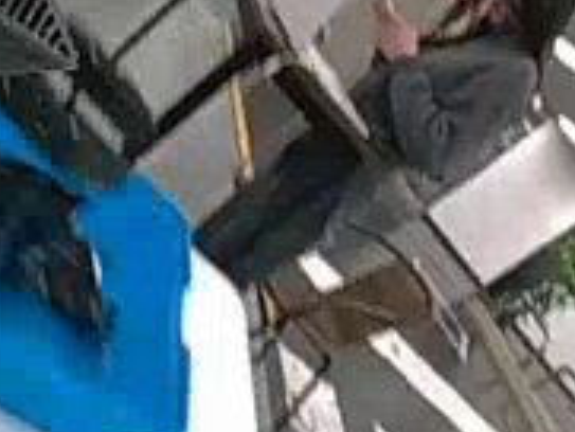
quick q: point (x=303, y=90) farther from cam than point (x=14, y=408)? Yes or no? yes
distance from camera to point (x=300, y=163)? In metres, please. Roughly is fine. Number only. 1.5
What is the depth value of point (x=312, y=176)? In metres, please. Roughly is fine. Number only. 1.5
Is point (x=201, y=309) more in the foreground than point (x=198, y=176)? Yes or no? yes
